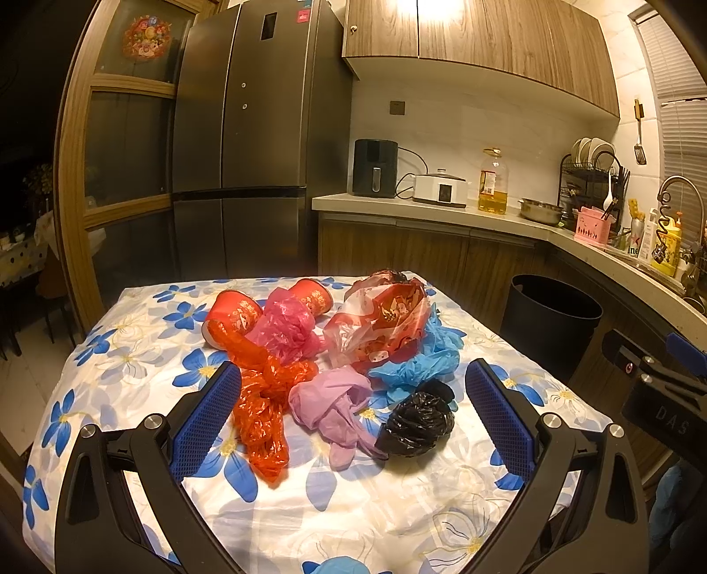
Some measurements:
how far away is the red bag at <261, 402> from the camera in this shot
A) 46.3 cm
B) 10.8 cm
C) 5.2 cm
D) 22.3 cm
D)
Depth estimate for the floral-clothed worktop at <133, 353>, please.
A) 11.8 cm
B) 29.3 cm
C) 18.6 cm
B)
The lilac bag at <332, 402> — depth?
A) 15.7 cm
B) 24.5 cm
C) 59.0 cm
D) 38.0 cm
B)
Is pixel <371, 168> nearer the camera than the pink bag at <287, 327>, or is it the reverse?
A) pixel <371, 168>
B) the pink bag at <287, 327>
B)
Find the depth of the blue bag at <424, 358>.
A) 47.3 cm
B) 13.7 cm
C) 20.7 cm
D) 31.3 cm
D)
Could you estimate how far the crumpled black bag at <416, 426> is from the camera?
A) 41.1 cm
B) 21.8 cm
B)
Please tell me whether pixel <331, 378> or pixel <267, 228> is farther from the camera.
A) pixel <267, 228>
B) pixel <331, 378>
A)
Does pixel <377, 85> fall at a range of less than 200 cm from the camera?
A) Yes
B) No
A)
